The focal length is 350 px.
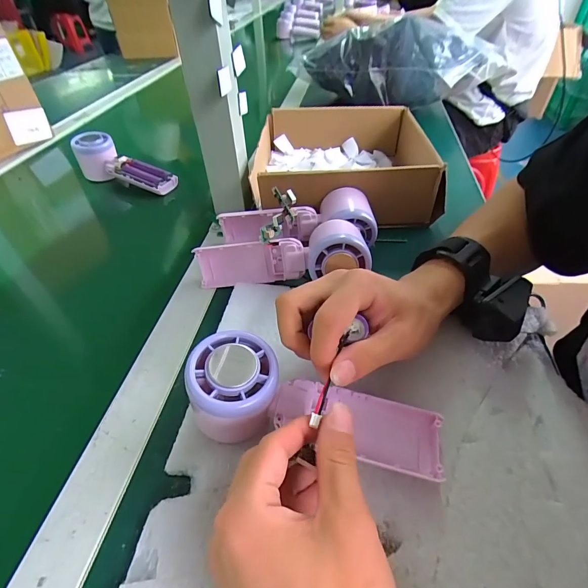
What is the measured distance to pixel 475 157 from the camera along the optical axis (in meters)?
1.257

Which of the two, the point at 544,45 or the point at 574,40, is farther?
the point at 574,40

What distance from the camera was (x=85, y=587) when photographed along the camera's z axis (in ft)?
0.636

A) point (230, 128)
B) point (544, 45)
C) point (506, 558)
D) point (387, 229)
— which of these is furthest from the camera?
point (544, 45)

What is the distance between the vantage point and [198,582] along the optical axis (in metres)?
0.185

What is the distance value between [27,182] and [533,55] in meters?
1.330

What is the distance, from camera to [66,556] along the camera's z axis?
0.204 m

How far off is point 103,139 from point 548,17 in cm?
121.1

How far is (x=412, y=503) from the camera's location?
20.9 centimetres

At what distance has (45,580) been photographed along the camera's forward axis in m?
0.196

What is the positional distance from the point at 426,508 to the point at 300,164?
41.0 centimetres

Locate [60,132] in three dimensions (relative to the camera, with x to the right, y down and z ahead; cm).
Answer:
(-44.2, -30.6, 66.6)

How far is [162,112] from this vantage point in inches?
48.06

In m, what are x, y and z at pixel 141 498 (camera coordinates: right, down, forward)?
(-0.097, 0.130, 0.223)

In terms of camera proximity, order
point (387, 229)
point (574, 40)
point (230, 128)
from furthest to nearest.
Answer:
point (574, 40), point (387, 229), point (230, 128)

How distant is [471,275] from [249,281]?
0.203 m

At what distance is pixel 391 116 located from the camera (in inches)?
20.29

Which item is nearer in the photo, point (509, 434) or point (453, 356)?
point (509, 434)

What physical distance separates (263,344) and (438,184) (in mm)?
275

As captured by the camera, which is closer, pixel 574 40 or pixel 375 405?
pixel 375 405

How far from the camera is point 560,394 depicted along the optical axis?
25.1cm

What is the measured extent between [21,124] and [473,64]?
782 mm

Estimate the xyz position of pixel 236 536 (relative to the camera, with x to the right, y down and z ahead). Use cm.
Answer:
(-2.3, 9.6, 13.9)
